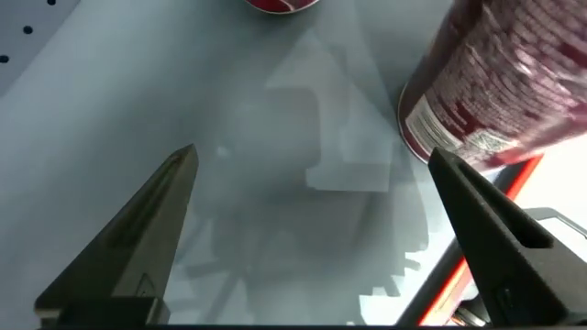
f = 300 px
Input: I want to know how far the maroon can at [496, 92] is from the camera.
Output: The z-distance from the camera to the maroon can at [496, 92] is 9.1 centimetres.
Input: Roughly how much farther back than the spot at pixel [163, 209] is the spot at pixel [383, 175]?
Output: The difference in camera distance, the spot at pixel [383, 175] minus the spot at pixel [163, 209], is 6.7 centimetres.
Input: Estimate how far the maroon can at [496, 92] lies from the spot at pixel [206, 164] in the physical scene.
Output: The direct distance between the spot at pixel [206, 164] and the maroon can at [496, 92] works out to 14.3 centimetres.
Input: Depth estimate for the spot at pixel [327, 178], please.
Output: The spot at pixel [327, 178] has a depth from the camera of 16.4 centimetres.
